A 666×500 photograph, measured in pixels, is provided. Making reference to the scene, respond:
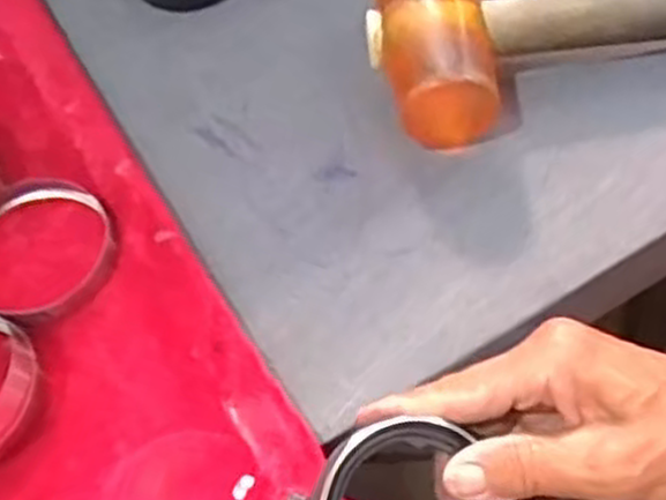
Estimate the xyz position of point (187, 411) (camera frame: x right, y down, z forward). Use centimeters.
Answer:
(-6.2, 7.1, 40.7)

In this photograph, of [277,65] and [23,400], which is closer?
[23,400]

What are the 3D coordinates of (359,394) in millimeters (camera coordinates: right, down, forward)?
(13, 66, 415)

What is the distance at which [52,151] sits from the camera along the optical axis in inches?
19.18

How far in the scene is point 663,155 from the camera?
1.502 feet

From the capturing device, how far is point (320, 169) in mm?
479

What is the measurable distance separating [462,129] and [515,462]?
191mm

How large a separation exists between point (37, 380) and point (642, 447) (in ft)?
0.874

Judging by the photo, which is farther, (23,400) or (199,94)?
(199,94)

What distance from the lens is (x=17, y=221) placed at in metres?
0.470

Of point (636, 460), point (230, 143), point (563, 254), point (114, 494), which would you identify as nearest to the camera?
point (636, 460)

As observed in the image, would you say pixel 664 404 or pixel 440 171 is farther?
pixel 440 171

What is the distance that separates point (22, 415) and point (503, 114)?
0.276m

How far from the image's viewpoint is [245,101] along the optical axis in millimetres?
503

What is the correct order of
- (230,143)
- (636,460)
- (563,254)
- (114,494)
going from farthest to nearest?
1. (230,143)
2. (563,254)
3. (114,494)
4. (636,460)

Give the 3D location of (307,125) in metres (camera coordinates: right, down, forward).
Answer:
(-0.012, -0.066, 0.492)

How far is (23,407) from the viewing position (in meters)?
0.415

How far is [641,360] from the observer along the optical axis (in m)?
0.315

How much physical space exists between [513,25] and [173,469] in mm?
271

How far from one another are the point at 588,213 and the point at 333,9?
0.189 metres

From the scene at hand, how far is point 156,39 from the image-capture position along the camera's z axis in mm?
528

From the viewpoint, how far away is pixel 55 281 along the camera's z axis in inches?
17.69

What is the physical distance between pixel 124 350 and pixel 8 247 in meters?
0.086
